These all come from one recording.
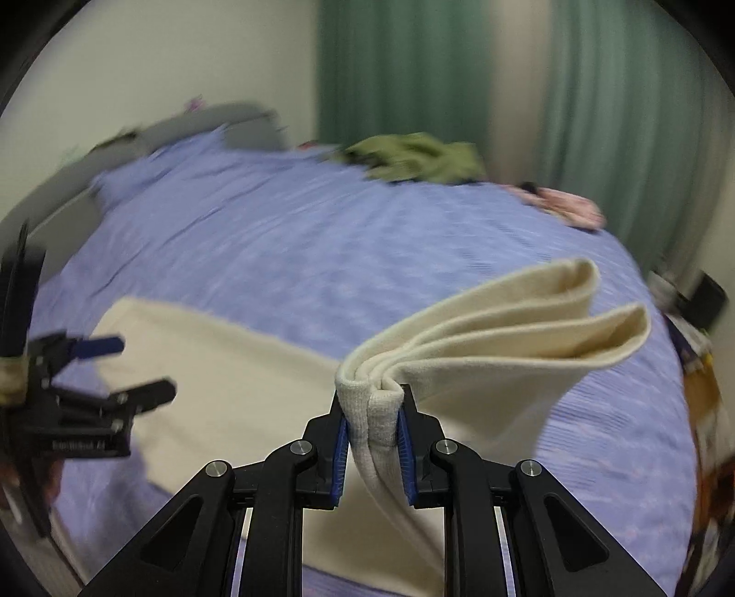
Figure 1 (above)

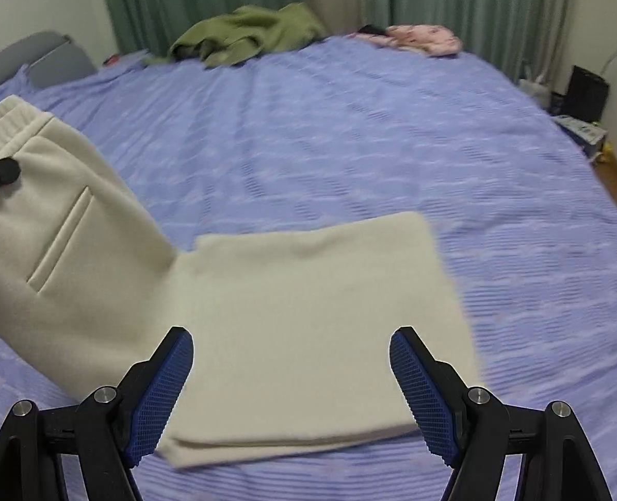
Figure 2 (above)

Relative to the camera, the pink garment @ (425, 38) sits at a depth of 38.3 in.
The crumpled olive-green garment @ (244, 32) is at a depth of 36.4 in.
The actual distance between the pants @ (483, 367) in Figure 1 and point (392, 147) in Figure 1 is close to 45.3 in.
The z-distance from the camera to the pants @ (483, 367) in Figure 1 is 4.9 in.
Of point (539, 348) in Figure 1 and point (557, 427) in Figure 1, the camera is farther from point (557, 427) in Figure 1.
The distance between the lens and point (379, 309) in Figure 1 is 17.7 in.
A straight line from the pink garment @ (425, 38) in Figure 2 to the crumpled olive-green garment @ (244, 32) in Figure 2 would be 27.0 in long.
